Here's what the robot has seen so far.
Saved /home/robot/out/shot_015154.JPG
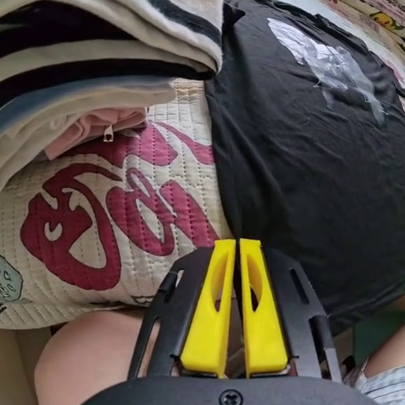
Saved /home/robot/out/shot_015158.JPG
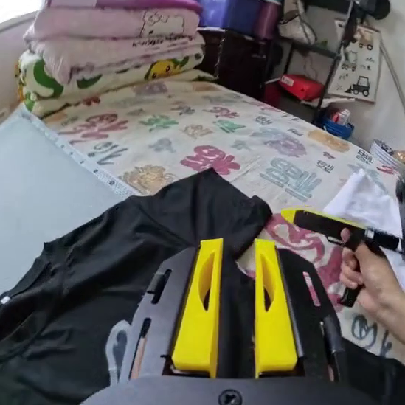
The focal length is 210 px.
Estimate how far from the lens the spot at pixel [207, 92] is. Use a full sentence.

Relative to the camera, the spot at pixel [207, 92] sits at a depth of 1.163 m.

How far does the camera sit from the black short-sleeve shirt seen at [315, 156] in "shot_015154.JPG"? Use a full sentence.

The camera is separated from the black short-sleeve shirt seen at [315, 156] in "shot_015154.JPG" by 0.259 m.

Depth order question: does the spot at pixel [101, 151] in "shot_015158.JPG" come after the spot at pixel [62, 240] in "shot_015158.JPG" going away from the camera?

yes

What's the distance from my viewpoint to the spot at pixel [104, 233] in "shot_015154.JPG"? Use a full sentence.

The spot at pixel [104, 233] in "shot_015154.JPG" appears at a camera distance of 0.199 m.

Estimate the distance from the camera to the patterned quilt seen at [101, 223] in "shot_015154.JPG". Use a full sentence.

The range from the camera to the patterned quilt seen at [101, 223] in "shot_015154.JPG" is 0.201 m.

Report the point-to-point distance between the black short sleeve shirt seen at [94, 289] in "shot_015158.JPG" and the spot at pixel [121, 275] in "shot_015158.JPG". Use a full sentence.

The direct distance between the black short sleeve shirt seen at [94, 289] in "shot_015158.JPG" and the spot at pixel [121, 275] in "shot_015158.JPG" works out to 0.051 m.

